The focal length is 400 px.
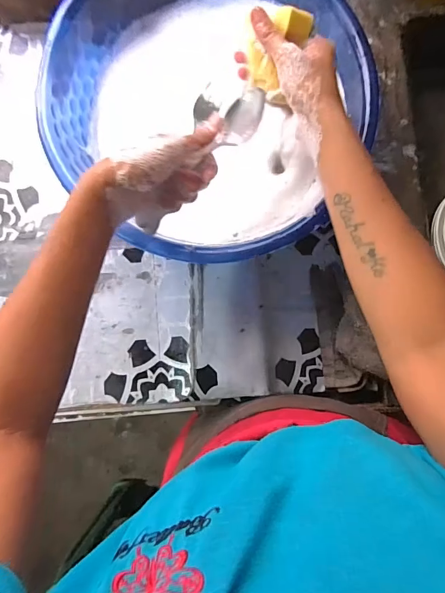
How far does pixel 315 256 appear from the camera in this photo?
52.2cm

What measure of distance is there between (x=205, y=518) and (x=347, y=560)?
3.00 inches

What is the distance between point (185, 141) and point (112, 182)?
7.3cm

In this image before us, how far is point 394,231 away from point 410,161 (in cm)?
21.0

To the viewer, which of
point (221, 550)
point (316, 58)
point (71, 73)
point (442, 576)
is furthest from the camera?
point (71, 73)

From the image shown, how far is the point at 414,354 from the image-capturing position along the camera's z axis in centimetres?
29.4

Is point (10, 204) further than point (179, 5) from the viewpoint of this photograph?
Yes

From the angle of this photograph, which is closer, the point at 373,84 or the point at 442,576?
the point at 442,576

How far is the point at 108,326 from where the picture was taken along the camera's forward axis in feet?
1.708

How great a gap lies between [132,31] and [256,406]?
19.00 inches

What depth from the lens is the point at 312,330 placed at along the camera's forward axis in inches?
20.20

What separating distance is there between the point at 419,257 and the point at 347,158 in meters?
0.108

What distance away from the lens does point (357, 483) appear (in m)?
0.227

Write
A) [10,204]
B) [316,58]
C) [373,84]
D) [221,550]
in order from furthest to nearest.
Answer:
[10,204]
[373,84]
[316,58]
[221,550]

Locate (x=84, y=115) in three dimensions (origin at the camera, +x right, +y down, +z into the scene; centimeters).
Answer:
(-16.0, -21.7, 50.3)

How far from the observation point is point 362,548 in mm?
188

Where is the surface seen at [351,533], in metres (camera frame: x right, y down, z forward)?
(0.067, 0.120, 0.196)

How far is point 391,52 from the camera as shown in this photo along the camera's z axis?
476 mm

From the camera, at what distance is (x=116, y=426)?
4.473 feet

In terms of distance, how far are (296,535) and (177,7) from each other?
576 millimetres

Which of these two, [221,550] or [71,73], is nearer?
[221,550]

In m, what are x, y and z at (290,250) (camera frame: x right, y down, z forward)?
(0.094, -0.061, 0.522)

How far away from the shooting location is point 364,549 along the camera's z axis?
18.7 centimetres
